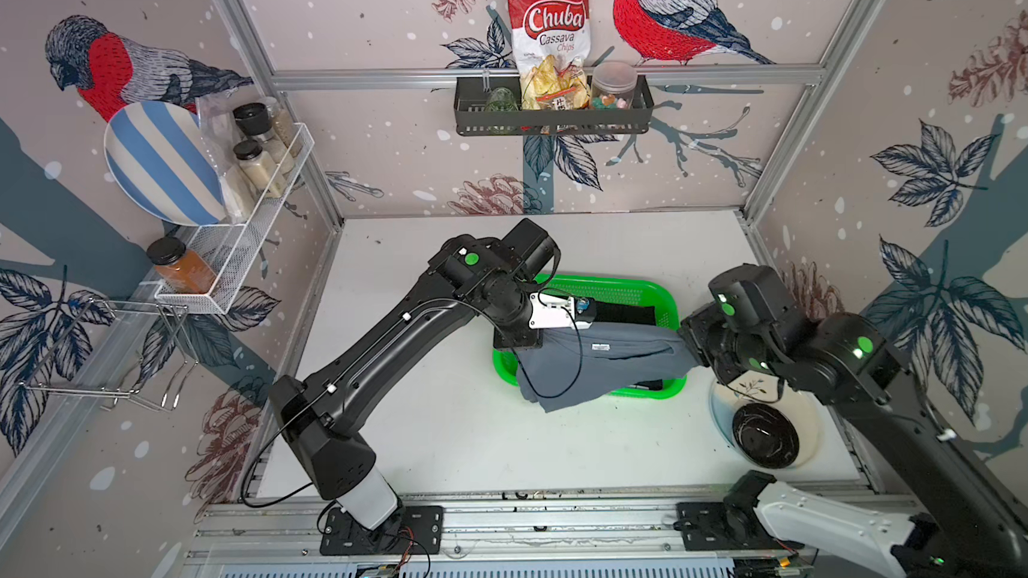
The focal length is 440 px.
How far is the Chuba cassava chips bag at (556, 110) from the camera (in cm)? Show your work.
Physical size ~ 14.3 cm
Edge pixels: (523, 110), (590, 109)
Size in pixels = sqrt((590 - 523)**2 + (110 - 109)**2) = 67 px
Distance from the camera = focal length * physical size / size in pixels = 440 * 14.3 / 67 = 93.9 cm
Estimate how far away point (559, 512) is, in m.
0.775
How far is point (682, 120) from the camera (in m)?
1.091
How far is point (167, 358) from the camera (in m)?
0.707
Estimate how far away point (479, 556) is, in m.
0.725
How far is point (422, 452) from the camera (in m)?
0.834
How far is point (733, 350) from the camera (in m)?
0.525
